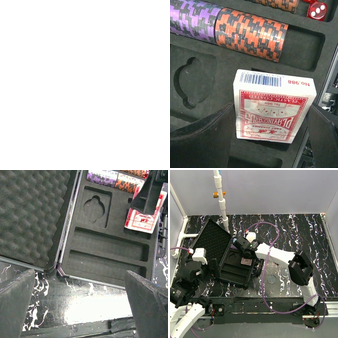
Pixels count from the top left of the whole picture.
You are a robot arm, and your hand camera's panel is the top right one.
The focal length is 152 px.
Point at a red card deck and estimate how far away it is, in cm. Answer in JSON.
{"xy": [274, 105], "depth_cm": 12.9}
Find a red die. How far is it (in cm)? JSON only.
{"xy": [317, 10], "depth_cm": 15.2}
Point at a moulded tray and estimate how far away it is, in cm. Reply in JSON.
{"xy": [212, 75], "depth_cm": 18.6}
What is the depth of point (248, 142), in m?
0.188
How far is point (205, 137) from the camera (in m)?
0.081
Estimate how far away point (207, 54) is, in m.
0.179
